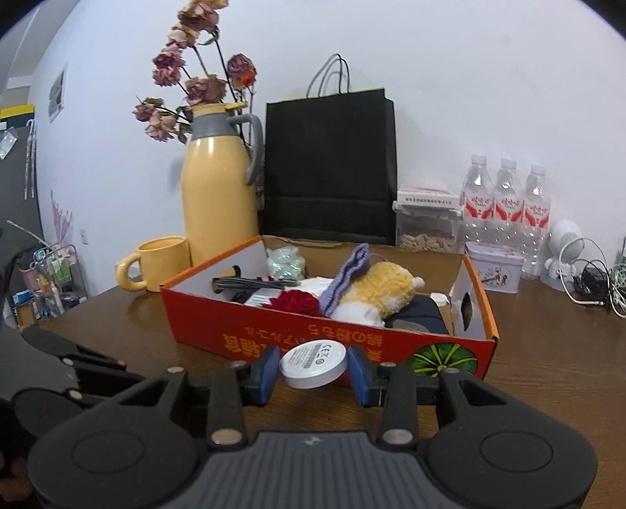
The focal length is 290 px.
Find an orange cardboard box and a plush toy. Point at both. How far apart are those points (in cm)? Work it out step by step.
Orange cardboard box: pixel (214, 324), depth ≈ 26.9 cm
Plush toy: pixel (385, 289), depth ≈ 28.7 cm
Difference in the image plane ≈ 17.3 cm
Depth difference = 28.7 - 26.9 = 1.8 cm
Straight-line distance = √(difference in the image plane² + depth difference²) = √(17.3² + 1.8²) = 17.4 cm
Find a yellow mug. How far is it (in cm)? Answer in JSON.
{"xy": [164, 257], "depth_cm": 43.5}
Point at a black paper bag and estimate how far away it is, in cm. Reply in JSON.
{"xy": [331, 170], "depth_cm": 49.8}
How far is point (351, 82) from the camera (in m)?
0.509
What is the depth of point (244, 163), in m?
0.462
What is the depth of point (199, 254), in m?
0.483
